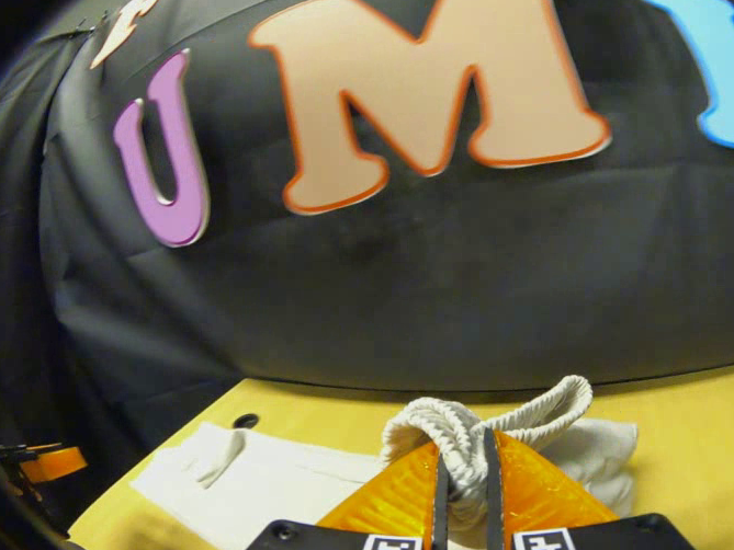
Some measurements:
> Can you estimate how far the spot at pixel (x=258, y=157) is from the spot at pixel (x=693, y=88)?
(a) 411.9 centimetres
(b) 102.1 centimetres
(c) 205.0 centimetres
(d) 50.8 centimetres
(d)
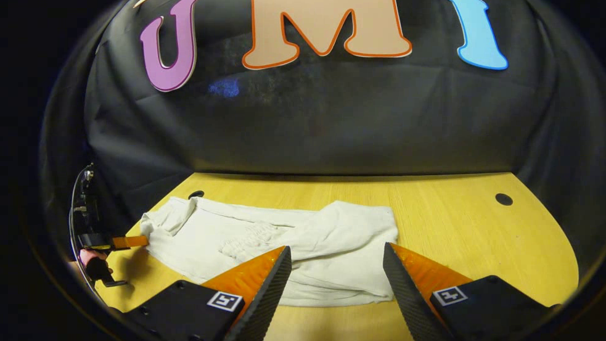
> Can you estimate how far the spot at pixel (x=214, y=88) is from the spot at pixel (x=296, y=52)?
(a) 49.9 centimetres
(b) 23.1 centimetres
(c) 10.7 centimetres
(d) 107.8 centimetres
(b)
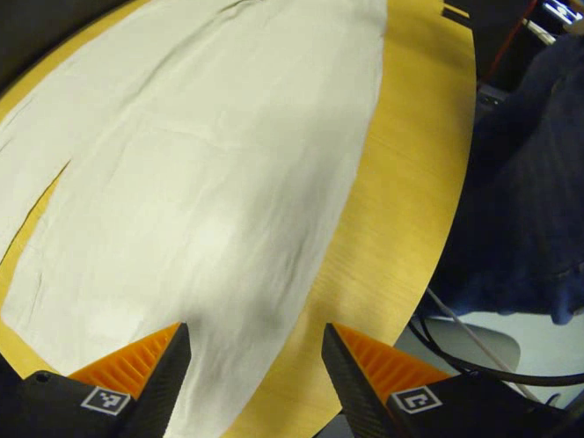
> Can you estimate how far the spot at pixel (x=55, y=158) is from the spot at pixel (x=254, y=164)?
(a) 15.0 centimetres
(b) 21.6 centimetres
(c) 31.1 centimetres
(b)
